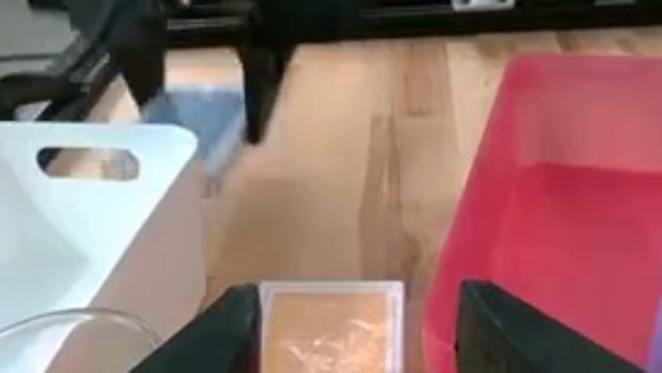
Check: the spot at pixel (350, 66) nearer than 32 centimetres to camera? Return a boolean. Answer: False
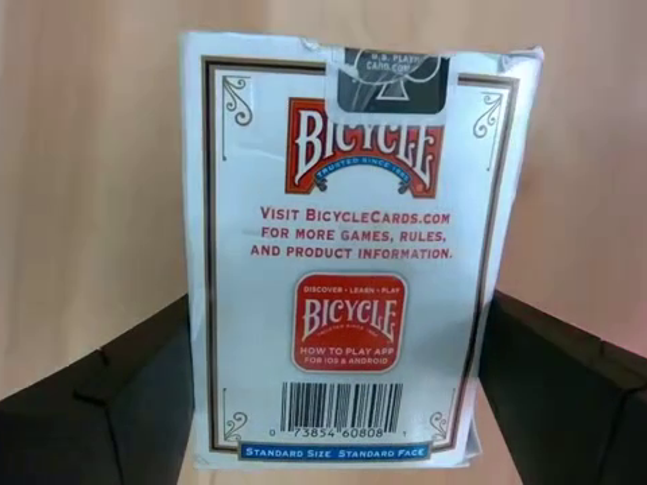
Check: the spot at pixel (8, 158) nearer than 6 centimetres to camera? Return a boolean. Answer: False
